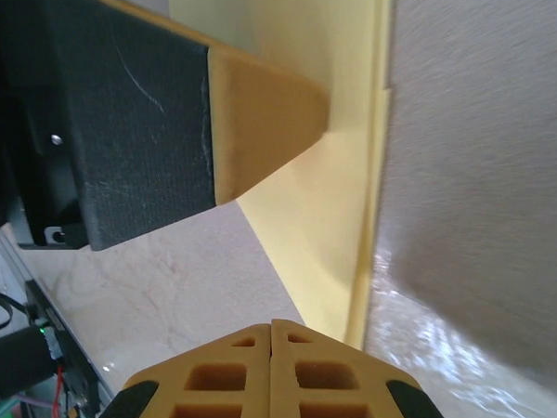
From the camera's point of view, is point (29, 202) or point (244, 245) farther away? Point (244, 245).
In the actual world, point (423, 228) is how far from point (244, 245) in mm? 74 mm.
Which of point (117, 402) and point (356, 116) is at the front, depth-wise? Point (117, 402).
